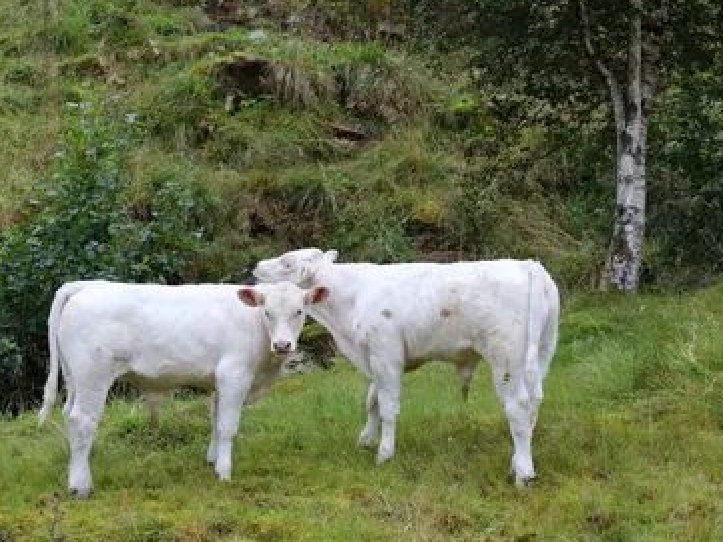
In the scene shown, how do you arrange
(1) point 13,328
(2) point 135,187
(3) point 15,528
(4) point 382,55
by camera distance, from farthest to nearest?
(4) point 382,55
(2) point 135,187
(1) point 13,328
(3) point 15,528

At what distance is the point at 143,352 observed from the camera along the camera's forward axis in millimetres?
9750

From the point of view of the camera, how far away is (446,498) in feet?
28.6

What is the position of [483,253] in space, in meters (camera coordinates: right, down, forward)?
(1.84, -0.26, 19.29)

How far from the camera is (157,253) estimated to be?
53.3 feet

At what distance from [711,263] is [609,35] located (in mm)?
3415

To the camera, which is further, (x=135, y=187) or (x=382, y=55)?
(x=382, y=55)

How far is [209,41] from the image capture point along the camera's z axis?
79.7ft

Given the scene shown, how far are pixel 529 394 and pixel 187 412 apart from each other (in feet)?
13.3

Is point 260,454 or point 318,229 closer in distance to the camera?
point 260,454

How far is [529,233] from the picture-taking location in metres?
19.6

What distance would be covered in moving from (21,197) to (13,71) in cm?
498

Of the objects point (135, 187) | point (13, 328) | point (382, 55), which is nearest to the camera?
point (13, 328)

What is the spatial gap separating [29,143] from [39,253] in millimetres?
6716

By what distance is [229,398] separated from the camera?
382 inches

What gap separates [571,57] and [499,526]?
9766 mm

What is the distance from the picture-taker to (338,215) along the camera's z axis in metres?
20.0

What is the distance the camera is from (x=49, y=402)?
9631 mm

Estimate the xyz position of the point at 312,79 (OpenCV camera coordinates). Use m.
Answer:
(-0.87, -3.41, 22.70)

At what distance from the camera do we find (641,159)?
52.0 ft

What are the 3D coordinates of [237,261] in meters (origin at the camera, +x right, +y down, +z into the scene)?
(-1.79, -0.13, 18.74)

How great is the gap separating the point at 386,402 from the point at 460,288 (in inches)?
42.1

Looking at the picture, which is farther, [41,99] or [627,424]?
[41,99]
